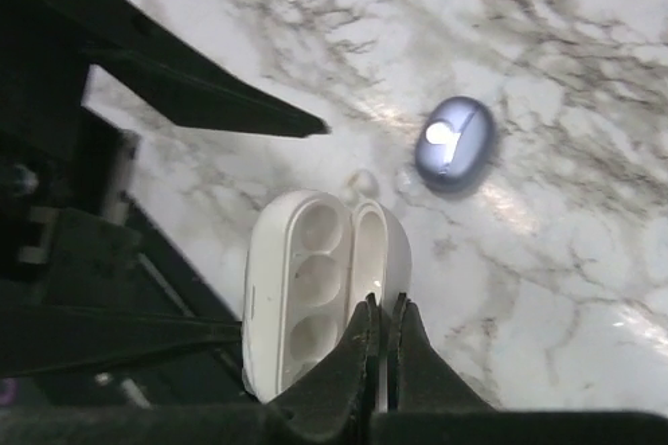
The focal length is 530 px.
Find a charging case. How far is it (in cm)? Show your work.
Position in the image: (320, 254)
Edges: (244, 321), (389, 211)
Span in pixels = √((389 − 244)² + (321 − 211)²) = 182 px
Physical span ≈ 5.3 cm
Depth = focal length × physical span ÷ span in pixels = 530 × 5.3 ÷ 182 = 15.4 cm
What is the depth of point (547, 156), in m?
0.352
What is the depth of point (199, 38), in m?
0.427
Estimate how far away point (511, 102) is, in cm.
36.2
